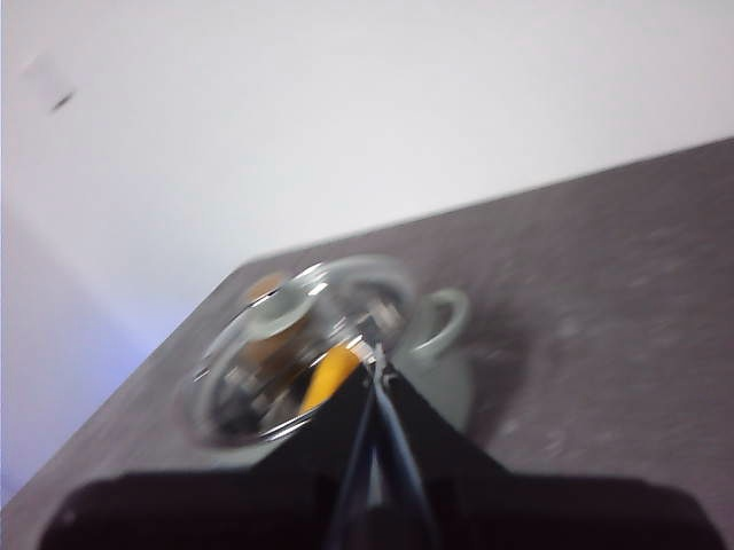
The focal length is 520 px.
nearer item, the spot at column 326, row 297 vs the spot at column 15, row 62: the spot at column 326, row 297
farther object (the spot at column 484, row 71 | the spot at column 109, row 369): the spot at column 109, row 369
depth at the spot at column 194, row 276: 123.4 cm
